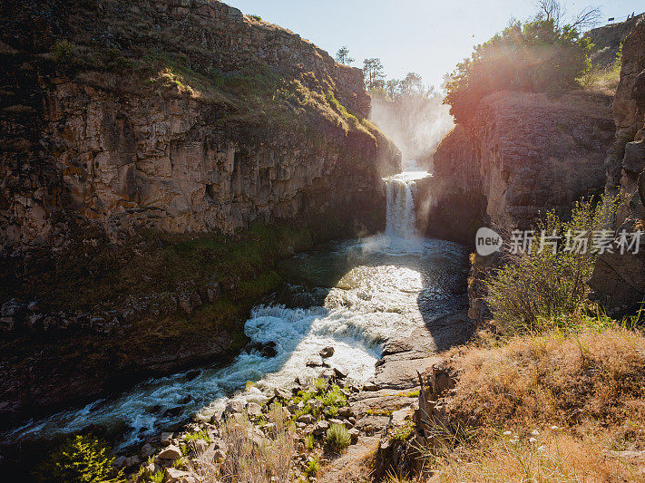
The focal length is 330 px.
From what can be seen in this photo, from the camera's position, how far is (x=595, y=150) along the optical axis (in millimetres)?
17691

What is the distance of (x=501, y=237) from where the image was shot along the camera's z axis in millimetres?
18060

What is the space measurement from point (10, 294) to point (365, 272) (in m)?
18.5

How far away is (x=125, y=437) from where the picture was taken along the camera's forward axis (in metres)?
10.7

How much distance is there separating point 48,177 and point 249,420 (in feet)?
47.7

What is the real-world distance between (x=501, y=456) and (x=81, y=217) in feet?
62.2

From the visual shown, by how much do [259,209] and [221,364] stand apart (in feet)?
37.9

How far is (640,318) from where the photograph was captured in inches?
259

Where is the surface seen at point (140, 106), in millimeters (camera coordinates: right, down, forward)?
(-9467, -7004, 16662)

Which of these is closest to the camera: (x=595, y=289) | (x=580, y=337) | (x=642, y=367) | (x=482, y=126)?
(x=642, y=367)

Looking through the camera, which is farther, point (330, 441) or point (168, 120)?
point (168, 120)

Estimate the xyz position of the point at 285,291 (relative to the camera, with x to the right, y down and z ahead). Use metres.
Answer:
(-2.30, 3.04, 19.87)

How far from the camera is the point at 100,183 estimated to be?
16.1 meters

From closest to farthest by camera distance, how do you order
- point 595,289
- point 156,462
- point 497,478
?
point 497,478 < point 595,289 < point 156,462

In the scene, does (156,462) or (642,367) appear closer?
(642,367)

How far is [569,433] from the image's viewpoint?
445 centimetres

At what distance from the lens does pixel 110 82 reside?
1580 cm

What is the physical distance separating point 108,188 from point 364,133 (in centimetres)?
2352

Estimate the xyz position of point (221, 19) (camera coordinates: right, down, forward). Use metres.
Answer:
(-8.49, -18.65, 27.17)

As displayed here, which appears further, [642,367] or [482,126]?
[482,126]

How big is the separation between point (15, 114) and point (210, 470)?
17.0 m

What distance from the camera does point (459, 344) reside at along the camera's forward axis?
1342cm

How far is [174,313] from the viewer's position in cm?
1566
